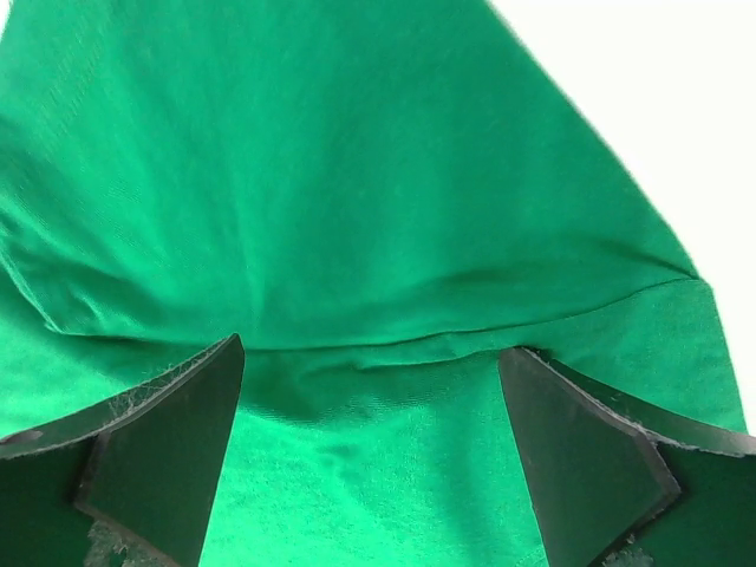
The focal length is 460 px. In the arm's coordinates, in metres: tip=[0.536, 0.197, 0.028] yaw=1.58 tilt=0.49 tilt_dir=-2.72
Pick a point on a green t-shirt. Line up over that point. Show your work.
Green t-shirt: pixel (352, 186)
Spot straight below the gripper: (370, 347)
Offset right in the picture ~ -0.006 m
Offset up in the picture ~ 0.052 m
Picture right, in the arm's axes = (cos(yaw), sin(yaw)) = (cos(1.58), sin(1.58)) = (-0.009, 1.000)
Picture up, in the arm's axes = (-sin(yaw), cos(yaw)) = (-1.000, -0.009)
Move = offset right * picture right + offset up * picture up = -0.006 * (-0.009, 1.000) + 0.052 * (-1.000, -0.009) = (-0.052, -0.006) m
Goal = tip + move = (0.536, 0.197) + (-0.052, -0.006) = (0.484, 0.191) m
Length of the move = sqrt((-0.052)**2 + (-0.006)**2) = 0.052 m
Lined up before moving (within 0.02 m)? 0.052 >= 0.02, so no
